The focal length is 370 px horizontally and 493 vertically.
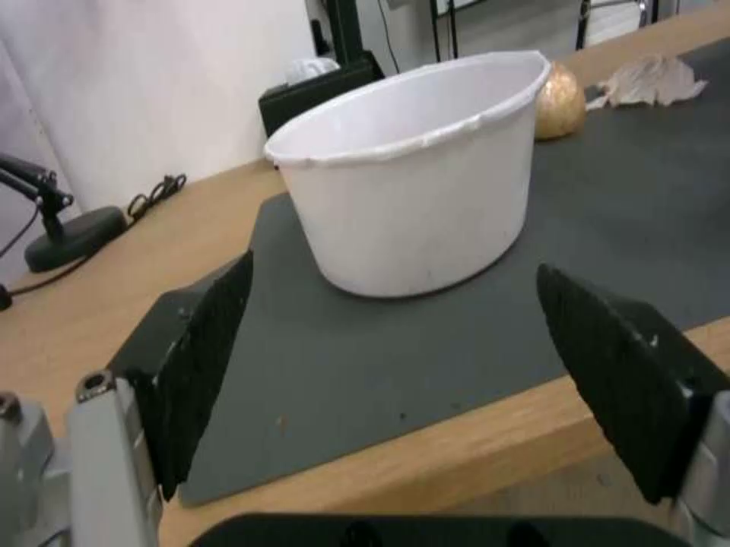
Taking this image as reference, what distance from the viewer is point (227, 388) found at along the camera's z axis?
0.25 meters

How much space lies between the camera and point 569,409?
17.7 cm

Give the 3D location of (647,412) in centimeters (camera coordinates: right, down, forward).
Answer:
(6.1, 2.3, 7.9)

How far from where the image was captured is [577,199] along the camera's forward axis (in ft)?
1.02

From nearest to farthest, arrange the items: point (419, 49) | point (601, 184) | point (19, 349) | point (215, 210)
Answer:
point (601, 184), point (19, 349), point (215, 210), point (419, 49)

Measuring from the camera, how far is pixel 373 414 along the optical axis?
0.20 meters

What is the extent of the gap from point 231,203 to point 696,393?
1.919ft

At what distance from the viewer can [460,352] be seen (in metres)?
0.22

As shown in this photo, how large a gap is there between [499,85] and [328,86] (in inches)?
14.16

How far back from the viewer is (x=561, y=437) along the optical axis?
175 mm

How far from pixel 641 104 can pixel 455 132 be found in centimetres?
37.1

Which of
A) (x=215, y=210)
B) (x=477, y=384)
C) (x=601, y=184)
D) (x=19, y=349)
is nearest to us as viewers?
(x=477, y=384)

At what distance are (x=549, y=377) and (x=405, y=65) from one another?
9.683ft

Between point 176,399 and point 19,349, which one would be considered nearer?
point 176,399

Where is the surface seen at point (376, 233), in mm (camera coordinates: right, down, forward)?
(8, -19, 240)

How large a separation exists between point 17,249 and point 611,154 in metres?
1.01

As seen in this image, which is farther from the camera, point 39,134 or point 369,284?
point 39,134

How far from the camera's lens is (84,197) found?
75.8 cm

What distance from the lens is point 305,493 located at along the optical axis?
0.594ft

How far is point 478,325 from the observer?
0.756 feet

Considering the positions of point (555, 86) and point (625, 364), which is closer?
point (625, 364)

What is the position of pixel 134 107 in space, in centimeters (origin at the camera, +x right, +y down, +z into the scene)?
(-44.6, -24.1, 71.5)

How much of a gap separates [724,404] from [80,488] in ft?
0.37
